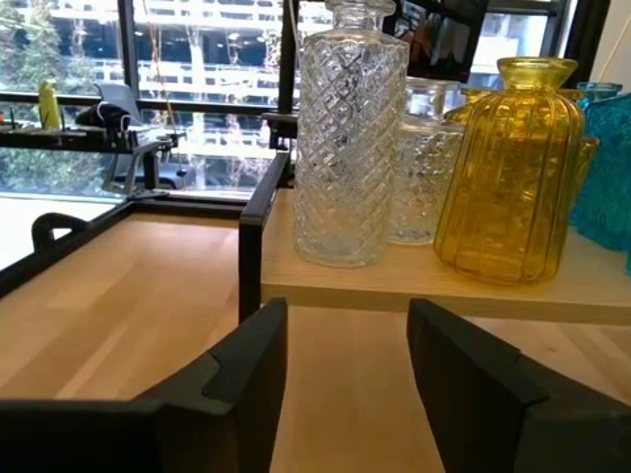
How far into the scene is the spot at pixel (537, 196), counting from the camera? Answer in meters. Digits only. 0.221
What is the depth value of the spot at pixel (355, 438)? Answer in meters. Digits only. 0.311
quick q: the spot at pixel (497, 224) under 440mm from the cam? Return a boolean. true
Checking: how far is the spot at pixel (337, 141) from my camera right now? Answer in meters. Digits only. 0.220
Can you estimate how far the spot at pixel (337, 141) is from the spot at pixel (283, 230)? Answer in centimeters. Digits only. 8.2
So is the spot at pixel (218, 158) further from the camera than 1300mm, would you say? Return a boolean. true
